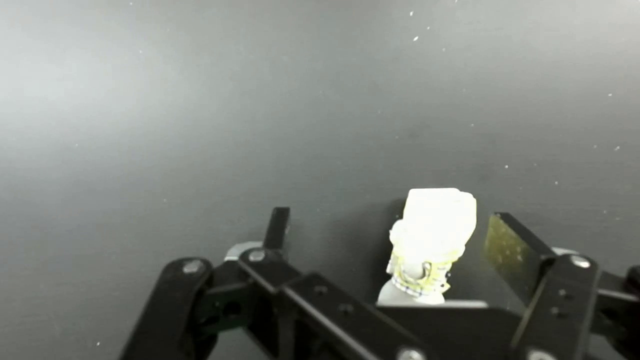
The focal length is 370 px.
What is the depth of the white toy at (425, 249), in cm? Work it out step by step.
True span ≈ 3.5 cm
Endpoints: (389, 234), (454, 261)
Span in the image = √((454 - 389)² + (261 - 234)²) = 70 px
Distance = focal length × true span / span in the image = 370 × 3.5 / 70 = 18.5 cm
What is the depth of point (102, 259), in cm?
20.5
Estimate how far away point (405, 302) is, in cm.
18.9
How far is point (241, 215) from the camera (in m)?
0.20
